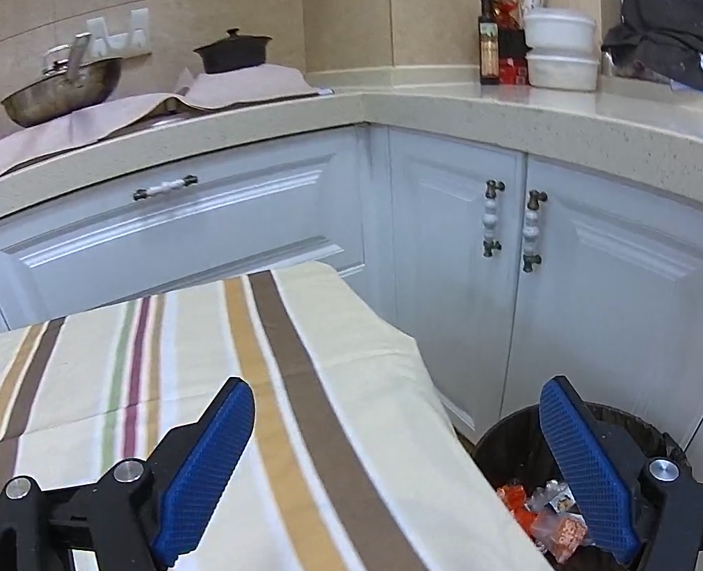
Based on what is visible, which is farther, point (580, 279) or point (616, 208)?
point (580, 279)

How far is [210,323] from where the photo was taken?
432mm

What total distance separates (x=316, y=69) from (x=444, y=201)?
2.461 ft

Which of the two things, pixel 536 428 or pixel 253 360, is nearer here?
pixel 253 360

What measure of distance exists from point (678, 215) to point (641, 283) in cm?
9.9

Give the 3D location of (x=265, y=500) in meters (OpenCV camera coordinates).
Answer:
(-0.057, 0.133, 0.241)

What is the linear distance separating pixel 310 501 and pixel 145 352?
0.245 m

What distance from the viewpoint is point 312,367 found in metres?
0.355

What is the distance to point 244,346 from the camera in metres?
0.390

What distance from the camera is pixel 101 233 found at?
65.5 cm

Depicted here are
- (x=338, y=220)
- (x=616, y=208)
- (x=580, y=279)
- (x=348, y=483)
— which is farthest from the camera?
(x=338, y=220)

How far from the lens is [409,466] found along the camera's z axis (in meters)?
0.255

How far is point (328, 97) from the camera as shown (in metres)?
0.749

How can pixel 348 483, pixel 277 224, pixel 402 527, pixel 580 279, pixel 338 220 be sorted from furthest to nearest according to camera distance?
pixel 338 220 > pixel 277 224 > pixel 580 279 > pixel 348 483 > pixel 402 527

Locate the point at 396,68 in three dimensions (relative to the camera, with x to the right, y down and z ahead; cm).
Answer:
(9.0, -48.4, 86.9)

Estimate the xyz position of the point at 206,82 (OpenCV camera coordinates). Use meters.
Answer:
(-0.322, -0.430, 0.815)

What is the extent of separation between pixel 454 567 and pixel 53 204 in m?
0.741

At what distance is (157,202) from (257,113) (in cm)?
23.4

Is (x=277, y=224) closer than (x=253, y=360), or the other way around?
(x=253, y=360)

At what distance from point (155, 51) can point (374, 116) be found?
74.2 centimetres

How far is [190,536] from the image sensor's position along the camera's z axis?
0.070m

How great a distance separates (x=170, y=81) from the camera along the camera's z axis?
1063 millimetres

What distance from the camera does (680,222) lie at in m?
0.352
